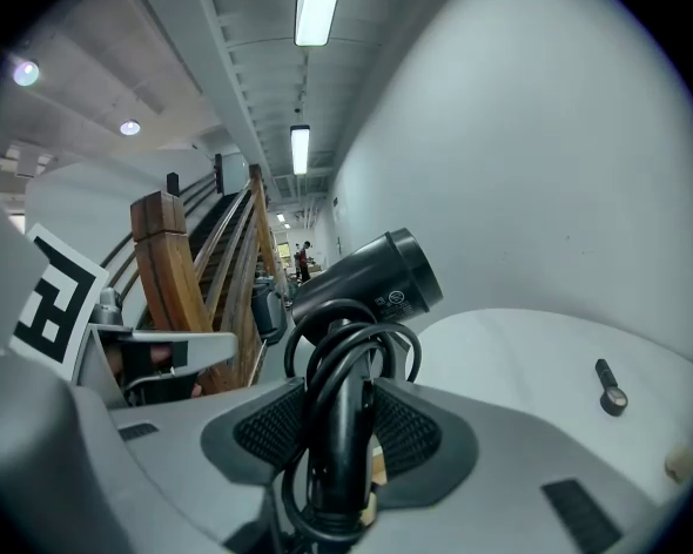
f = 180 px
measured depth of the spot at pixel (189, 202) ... 241.6 cm
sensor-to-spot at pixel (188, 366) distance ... 9.6 cm
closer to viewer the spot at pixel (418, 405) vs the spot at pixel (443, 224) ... The spot at pixel (418, 405)
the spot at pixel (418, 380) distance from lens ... 26.1 cm
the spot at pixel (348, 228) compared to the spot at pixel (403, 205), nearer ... The spot at pixel (403, 205)
